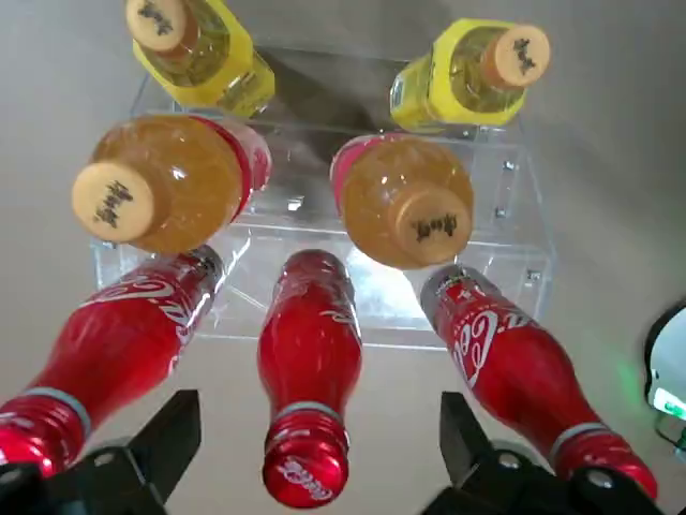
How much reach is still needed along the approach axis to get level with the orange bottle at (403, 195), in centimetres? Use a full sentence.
Only counting the approach direction, the orange bottle at (403, 195) is forward of the fingertip plane by 1.0 cm.
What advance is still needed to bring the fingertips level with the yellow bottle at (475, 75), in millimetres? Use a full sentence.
Ignoring sideways offset, the yellow bottle at (475, 75) is ahead of the fingertips along the tool axis by 96 mm.
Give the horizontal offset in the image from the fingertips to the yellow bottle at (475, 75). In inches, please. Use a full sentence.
Taken left-right from the claw, the yellow bottle at (475, 75) is located 3.1 in to the right.
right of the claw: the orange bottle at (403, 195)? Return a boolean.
true
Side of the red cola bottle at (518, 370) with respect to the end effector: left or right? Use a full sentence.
Relative to my fingers, the red cola bottle at (518, 370) is on my right.
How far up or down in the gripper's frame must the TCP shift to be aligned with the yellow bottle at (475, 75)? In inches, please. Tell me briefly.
You'd move 5.7 in up.
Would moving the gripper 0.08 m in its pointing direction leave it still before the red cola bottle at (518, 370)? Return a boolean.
false
